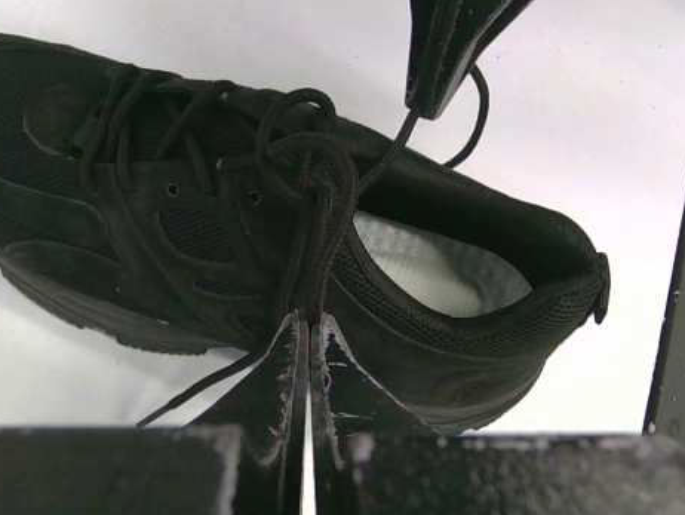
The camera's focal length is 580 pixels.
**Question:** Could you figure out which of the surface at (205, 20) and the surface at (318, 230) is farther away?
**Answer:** The surface at (205, 20).

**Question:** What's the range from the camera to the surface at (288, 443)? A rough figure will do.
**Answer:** The surface at (288, 443) sits about 7cm away.

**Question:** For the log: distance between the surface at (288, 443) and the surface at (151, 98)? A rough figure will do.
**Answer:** 16cm or so.

